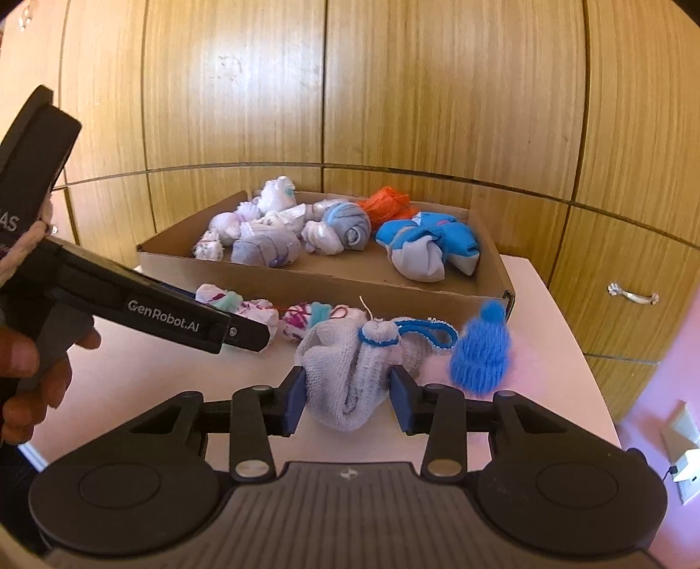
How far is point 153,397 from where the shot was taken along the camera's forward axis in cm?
15.2

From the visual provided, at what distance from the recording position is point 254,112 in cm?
35.7

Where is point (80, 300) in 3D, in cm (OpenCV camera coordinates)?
(-7.7, 0.4, 7.1)

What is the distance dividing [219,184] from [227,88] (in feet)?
0.454

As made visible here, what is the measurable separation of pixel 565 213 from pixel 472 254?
6.43 inches

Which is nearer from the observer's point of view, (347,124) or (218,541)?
(218,541)

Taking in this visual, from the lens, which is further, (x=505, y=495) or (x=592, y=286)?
(x=592, y=286)

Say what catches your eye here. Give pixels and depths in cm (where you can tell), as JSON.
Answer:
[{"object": "worktop", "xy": [131, 372], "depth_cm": 16.5}, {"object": "blue knitted hat", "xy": [481, 350]}]

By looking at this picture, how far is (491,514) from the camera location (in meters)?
0.040

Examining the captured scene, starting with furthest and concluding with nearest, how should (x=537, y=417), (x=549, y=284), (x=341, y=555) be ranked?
(x=549, y=284)
(x=537, y=417)
(x=341, y=555)

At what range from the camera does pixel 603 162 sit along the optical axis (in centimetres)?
26.0

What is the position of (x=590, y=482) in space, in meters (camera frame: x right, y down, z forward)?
(0.047, 0.038, 0.040)

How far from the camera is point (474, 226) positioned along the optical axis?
1.027ft

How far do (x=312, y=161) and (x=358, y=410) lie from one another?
12.99 inches

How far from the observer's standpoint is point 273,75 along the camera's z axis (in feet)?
1.073

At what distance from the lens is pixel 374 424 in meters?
0.146

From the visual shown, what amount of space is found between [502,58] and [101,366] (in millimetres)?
446

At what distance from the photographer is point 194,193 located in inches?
17.24
